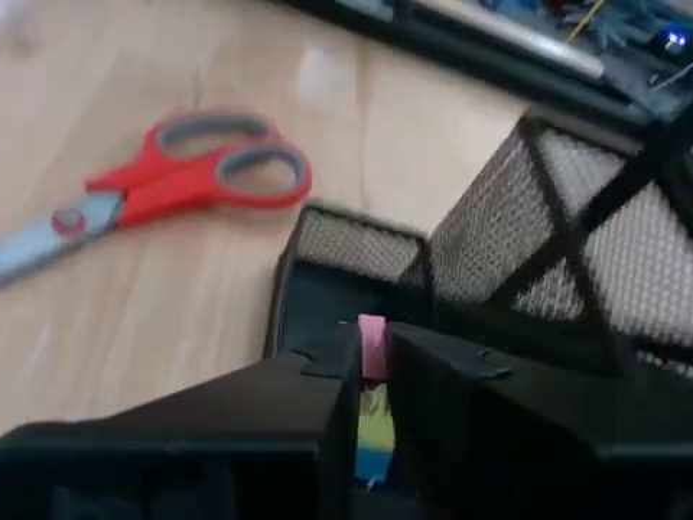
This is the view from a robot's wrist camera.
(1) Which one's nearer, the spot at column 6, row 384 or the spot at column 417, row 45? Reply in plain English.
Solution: Between the spot at column 6, row 384 and the spot at column 417, row 45, the one more in the foreground is the spot at column 6, row 384.
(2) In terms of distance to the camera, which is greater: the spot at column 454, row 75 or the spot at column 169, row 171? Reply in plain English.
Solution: Of the pair the spot at column 454, row 75 and the spot at column 169, row 171, the one farther out is the spot at column 454, row 75.
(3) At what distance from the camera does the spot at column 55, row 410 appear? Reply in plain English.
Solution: From where the picture was taken, the spot at column 55, row 410 is about 13.6 cm away.
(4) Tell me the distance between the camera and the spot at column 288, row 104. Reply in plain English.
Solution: The depth of the spot at column 288, row 104 is 27.9 cm.
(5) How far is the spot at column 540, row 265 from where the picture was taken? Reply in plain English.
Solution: The distance between the camera and the spot at column 540, row 265 comes out to 12.7 cm.
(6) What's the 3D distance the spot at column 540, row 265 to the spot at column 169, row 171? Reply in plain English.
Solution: The direct distance between the spot at column 540, row 265 and the spot at column 169, row 171 works out to 14.9 cm.
